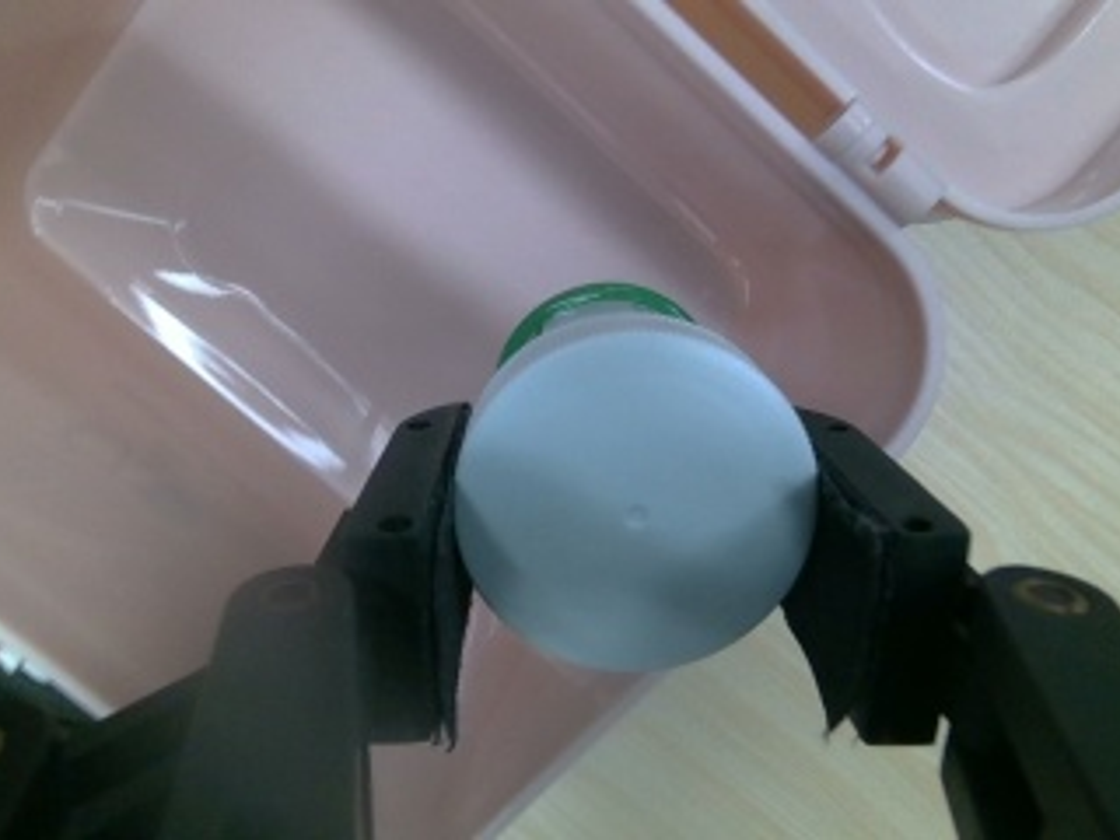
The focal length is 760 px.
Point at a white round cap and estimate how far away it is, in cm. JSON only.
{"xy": [638, 467], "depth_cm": 8.3}
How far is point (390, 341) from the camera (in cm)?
25.1
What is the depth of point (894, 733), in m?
0.077
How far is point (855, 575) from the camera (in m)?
0.077
